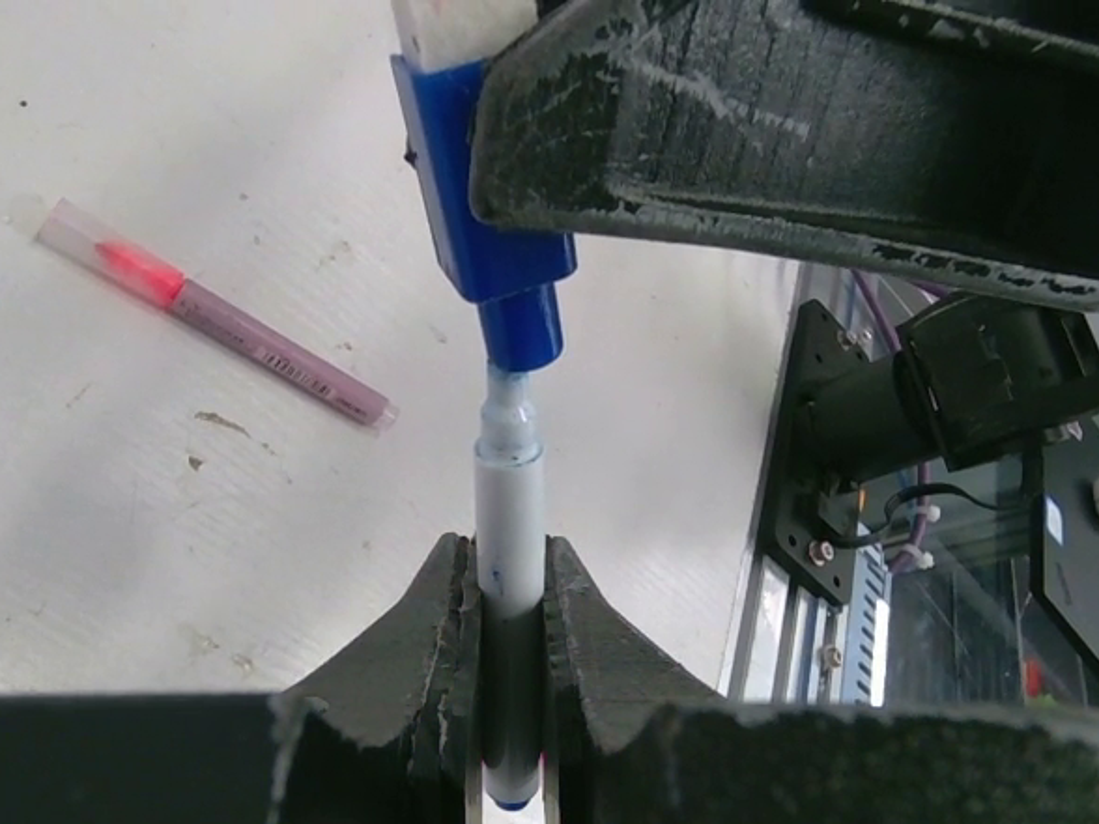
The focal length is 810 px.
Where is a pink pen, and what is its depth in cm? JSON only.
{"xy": [217, 314], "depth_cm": 25.5}
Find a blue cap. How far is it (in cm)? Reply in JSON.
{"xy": [456, 195], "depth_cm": 7.8}
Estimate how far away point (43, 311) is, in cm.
22.9
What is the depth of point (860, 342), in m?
0.554
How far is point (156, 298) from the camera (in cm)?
24.7
